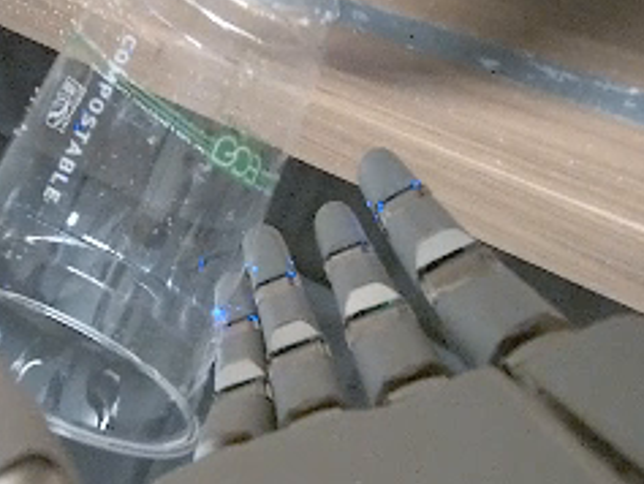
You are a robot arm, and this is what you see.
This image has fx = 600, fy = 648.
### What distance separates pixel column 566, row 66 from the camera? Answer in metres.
around 0.161 metres

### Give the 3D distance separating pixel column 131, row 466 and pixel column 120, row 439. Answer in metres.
around 0.358 metres

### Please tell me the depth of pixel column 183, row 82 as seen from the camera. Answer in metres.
around 0.146 metres

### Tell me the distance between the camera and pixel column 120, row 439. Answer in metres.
around 0.137 metres

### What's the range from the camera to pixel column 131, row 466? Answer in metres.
around 0.457 metres

